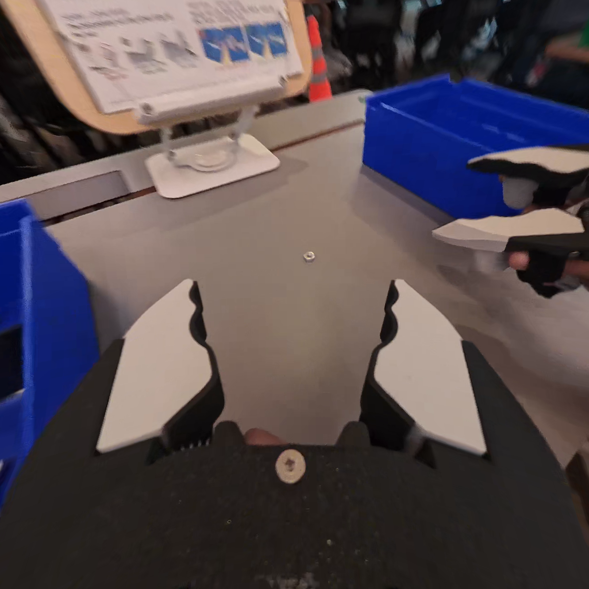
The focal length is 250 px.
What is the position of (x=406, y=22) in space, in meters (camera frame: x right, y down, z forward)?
(1.944, -4.722, 4.296)

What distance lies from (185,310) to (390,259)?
295 mm

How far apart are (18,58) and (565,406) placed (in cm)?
201.9

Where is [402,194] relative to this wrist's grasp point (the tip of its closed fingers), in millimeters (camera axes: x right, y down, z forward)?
(182, -158, 272)

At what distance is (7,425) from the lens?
216 millimetres

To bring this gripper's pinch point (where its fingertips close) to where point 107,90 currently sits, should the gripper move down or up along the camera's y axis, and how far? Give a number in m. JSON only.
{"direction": "up", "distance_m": 0.225}

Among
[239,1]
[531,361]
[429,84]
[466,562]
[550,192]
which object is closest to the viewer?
[466,562]

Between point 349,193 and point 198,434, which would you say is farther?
point 349,193

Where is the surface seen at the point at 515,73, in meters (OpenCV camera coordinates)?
(1.325, -1.325, 1.480)

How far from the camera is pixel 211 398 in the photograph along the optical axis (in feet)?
0.229

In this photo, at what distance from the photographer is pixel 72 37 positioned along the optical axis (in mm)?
261

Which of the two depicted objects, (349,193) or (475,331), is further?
(349,193)

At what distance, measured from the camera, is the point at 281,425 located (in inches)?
8.52

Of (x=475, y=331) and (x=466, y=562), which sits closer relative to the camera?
(x=466, y=562)

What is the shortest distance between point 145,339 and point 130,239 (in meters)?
0.344

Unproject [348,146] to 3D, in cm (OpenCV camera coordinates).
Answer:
(11.4, -31.1, 51.9)

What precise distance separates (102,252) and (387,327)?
397 millimetres

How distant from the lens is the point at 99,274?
12.60 inches

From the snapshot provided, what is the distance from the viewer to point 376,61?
9.117 ft

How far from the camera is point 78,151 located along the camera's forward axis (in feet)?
5.593

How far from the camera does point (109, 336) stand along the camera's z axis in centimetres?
26.8

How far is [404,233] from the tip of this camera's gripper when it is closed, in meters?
0.283

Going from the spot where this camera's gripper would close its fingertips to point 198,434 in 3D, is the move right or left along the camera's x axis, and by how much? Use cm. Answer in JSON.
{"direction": "left", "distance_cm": 2.6}

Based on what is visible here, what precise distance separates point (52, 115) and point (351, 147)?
1652mm

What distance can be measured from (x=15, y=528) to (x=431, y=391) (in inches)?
3.62

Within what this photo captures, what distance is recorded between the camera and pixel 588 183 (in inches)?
7.69

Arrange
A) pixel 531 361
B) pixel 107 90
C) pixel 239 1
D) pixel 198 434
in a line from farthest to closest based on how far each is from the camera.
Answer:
pixel 239 1
pixel 107 90
pixel 531 361
pixel 198 434
